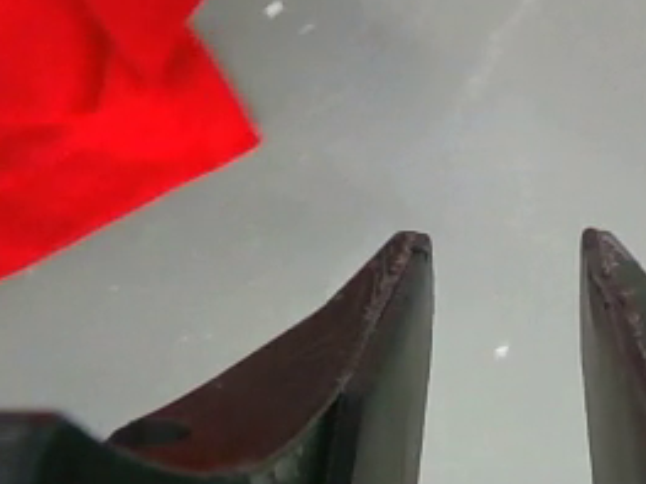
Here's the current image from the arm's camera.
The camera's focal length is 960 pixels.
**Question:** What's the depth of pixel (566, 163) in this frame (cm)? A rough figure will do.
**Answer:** Somewhere near 20 cm.

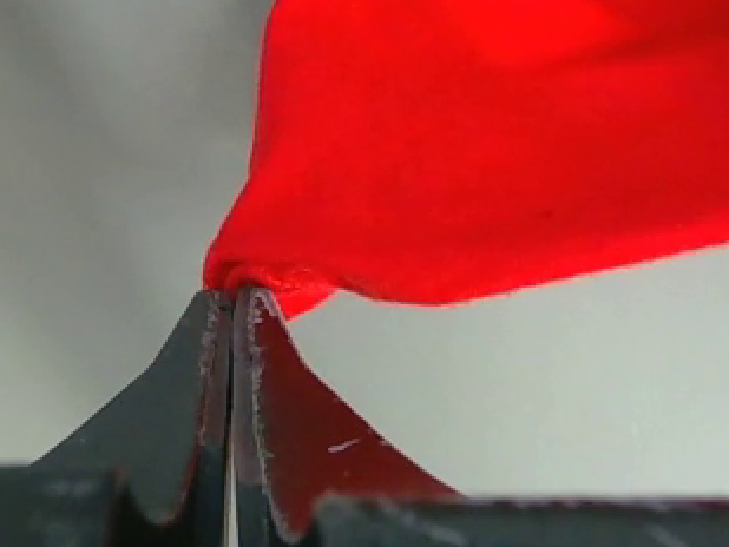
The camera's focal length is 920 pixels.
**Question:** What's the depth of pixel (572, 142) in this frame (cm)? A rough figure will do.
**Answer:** Somewhere near 17 cm.

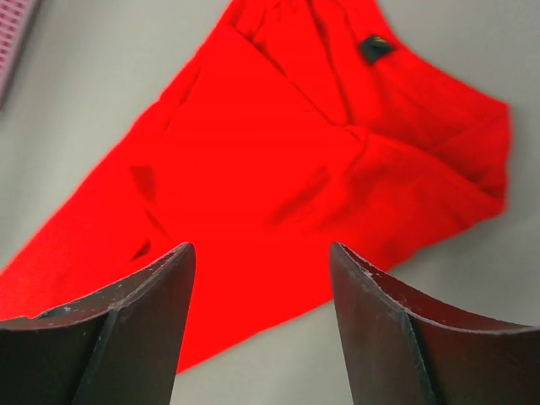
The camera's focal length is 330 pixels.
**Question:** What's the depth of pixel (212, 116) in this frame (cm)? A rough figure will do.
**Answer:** Somewhere near 26 cm.

